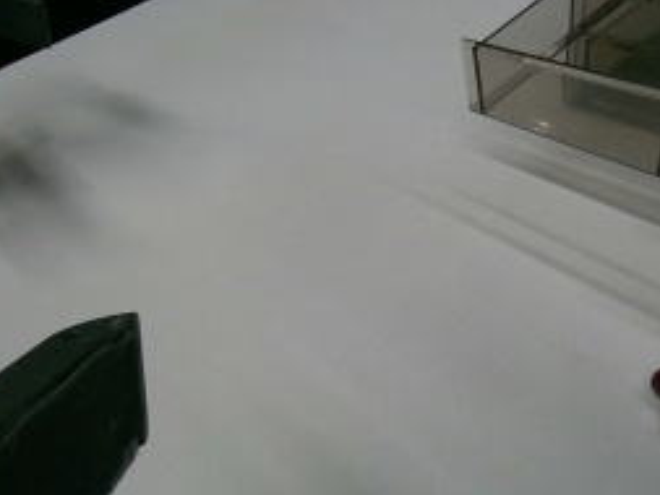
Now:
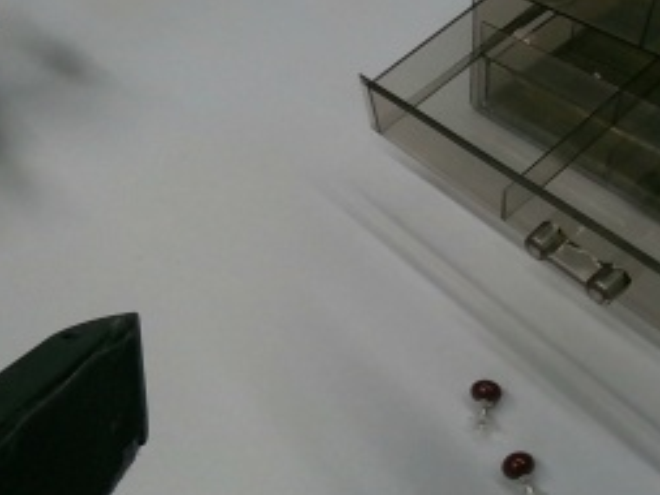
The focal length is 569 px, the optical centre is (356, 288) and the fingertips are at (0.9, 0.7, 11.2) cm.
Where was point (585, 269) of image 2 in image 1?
out of view
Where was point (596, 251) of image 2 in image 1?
out of view
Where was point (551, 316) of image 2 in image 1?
out of view
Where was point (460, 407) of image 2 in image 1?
[636, 405]
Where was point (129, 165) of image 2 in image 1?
[193, 192]
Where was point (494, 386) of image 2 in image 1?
out of view
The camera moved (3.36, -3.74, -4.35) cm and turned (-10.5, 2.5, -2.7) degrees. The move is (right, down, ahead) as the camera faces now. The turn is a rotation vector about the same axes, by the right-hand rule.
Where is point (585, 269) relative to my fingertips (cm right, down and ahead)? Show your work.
Match in image 1: out of view, so can't triangulate
Estimated depth ~ 18.2 cm
Right of the camera = (x - centre x) * depth / focal length = (585 - 356) * 18.2 / 569 = 7.3 cm
Down from the camera = (y - centre y) * depth / focal length = (269 - 288) * 18.2 / 569 = -0.6 cm
From the fingertips = (right, down, depth) - fingertips = (7.3, -0.6, 18.2) - (0.9, 0.7, 11.2) = (6.4, -1.3, 7.0) cm
Between the fingers? no
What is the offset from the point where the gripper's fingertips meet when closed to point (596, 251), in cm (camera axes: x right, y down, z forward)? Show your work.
Match in image 1: out of view, so can't triangulate
Estimated depth ~ 18.0 cm
Right of the camera = (x - centre x) * depth / focal length = (596 - 356) * 18.0 / 569 = 7.6 cm
Down from the camera = (y - centre y) * depth / focal length = (251 - 288) * 18.0 / 569 = -1.2 cm
From the fingertips = (right, down, depth) - fingertips = (7.6, -1.2, 18.0) - (0.9, 0.7, 11.2) = (6.7, -1.9, 6.8) cm
Between the fingers? no
